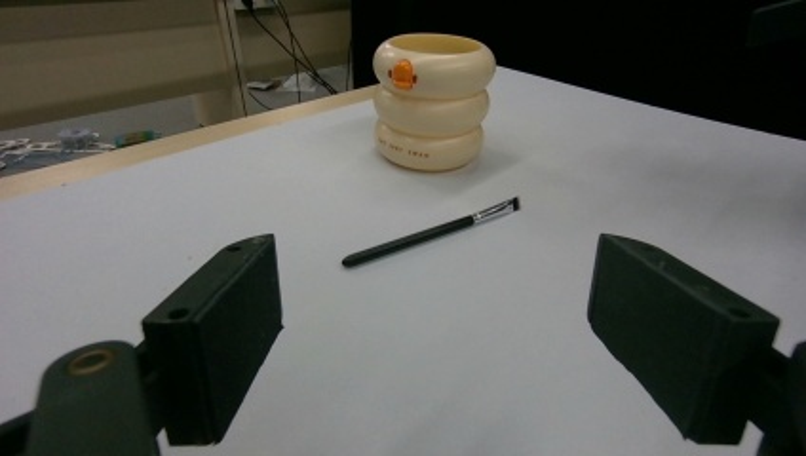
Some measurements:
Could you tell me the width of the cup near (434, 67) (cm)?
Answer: about 10.0 cm
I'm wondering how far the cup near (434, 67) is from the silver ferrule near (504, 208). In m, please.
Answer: about 0.121 m
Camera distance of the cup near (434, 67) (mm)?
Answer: about 314 mm
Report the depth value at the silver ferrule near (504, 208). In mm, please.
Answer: about 325 mm
